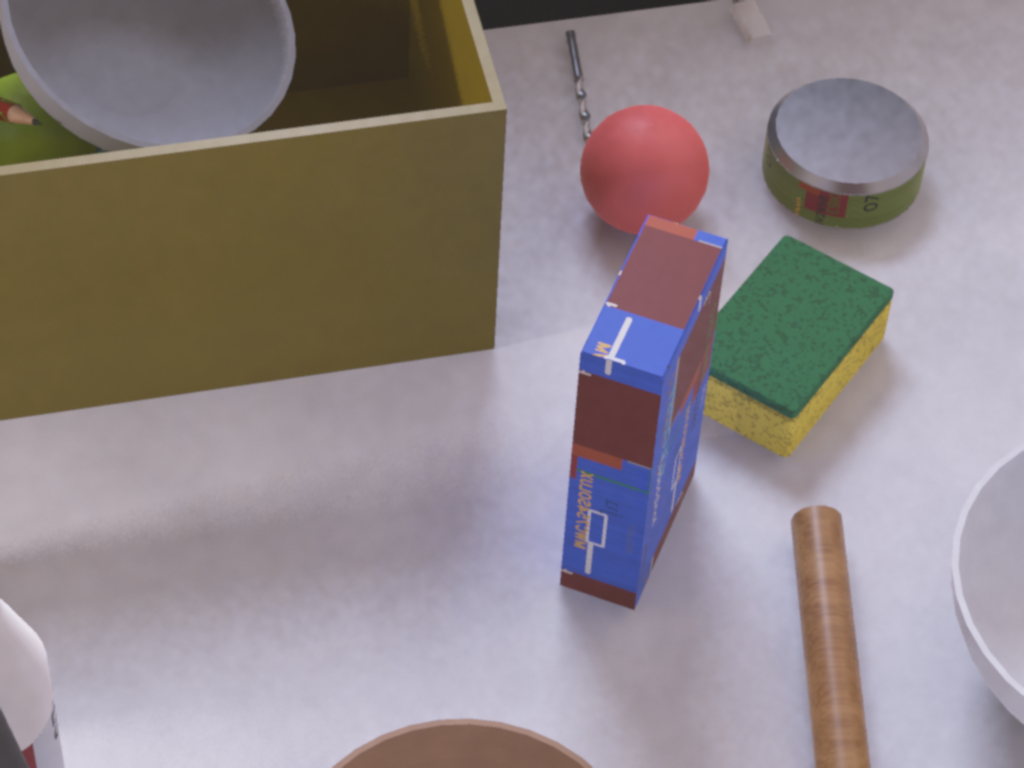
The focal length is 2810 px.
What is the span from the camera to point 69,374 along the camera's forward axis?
1356mm

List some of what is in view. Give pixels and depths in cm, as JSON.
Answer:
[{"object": "ball", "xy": [644, 167], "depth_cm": 141.6}]

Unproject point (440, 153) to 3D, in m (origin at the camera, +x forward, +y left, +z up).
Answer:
(1.294, 0.033, 0.106)

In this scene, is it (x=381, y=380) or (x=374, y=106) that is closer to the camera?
(x=381, y=380)

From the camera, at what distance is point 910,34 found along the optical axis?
5.148 ft

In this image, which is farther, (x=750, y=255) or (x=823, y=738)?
(x=750, y=255)

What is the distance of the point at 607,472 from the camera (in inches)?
48.96

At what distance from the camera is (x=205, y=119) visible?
1345mm

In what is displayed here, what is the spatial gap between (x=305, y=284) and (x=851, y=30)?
396 millimetres

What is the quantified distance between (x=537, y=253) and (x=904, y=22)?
0.275 meters

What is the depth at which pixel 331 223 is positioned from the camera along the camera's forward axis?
1.314 m

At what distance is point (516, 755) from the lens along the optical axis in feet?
4.050

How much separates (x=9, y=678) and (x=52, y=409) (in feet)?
0.983

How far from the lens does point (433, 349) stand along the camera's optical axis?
55.20 inches

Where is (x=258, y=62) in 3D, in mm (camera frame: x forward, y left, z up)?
(1355, 122, 155)

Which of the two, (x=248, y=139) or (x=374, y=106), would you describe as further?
(x=374, y=106)

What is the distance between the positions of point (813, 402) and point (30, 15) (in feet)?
1.370

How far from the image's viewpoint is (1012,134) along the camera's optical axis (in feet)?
4.995
